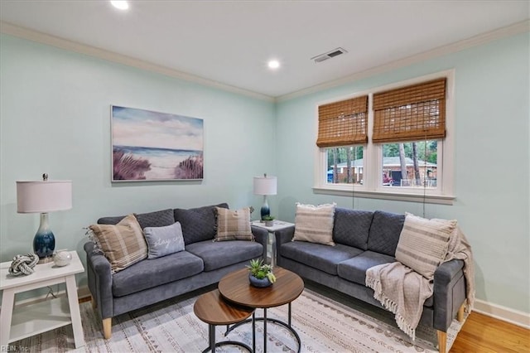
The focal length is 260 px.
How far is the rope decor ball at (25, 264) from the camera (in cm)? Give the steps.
Edge pixels: (10, 263), (37, 263)
Actual size ≈ 20.0 cm
Apparent size = 37 - 10 = 27 px
Depth = focal length * actual size / apparent size = 260 * 20.0 / 27 = 192.6 cm
